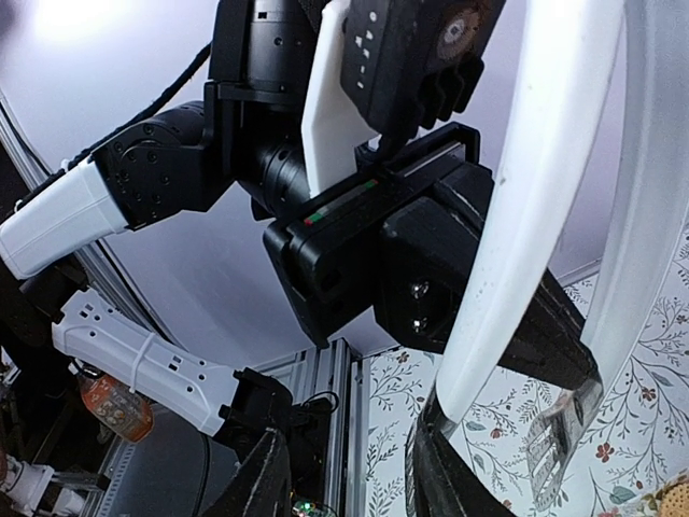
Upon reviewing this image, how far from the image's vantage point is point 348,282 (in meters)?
0.116

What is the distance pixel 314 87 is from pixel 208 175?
101 millimetres

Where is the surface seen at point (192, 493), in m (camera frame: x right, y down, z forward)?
(-0.227, 0.352, 0.433)

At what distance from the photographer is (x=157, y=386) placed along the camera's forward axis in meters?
0.305

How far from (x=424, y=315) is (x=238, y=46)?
14.2 centimetres

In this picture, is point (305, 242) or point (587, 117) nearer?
point (587, 117)

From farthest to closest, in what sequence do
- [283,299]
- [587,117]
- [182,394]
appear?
[283,299]
[182,394]
[587,117]

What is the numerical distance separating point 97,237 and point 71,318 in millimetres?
131

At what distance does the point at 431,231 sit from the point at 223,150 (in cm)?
12.4

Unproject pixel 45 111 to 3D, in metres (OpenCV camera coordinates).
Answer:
(-0.457, -0.220, 0.399)

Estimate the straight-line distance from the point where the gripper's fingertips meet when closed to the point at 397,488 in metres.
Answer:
0.307

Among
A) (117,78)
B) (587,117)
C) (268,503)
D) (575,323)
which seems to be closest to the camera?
(587,117)

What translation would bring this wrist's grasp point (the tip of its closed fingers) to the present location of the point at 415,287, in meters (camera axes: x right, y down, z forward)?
(0.021, -0.042, 0.026)

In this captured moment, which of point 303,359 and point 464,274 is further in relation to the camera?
point 303,359

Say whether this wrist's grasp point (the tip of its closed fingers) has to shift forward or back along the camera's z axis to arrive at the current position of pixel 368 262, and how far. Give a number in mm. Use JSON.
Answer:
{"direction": "forward", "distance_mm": 24}

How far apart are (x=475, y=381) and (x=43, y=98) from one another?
2.085 ft

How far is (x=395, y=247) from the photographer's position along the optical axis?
111 millimetres

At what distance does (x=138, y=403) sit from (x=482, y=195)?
743 millimetres

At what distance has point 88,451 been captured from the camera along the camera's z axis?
80.77 inches

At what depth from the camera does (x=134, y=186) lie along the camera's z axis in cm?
18.3

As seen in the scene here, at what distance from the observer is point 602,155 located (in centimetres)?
40.4

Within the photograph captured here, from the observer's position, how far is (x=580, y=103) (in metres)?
0.037

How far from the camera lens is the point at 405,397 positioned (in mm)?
427

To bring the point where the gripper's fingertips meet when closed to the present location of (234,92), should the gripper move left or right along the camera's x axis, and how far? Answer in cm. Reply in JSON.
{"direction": "left", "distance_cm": 5.4}

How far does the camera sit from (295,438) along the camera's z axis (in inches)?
14.64

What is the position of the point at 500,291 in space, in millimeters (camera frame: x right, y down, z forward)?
(27, 6, 60)

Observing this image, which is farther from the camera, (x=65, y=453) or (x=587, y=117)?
(x=65, y=453)
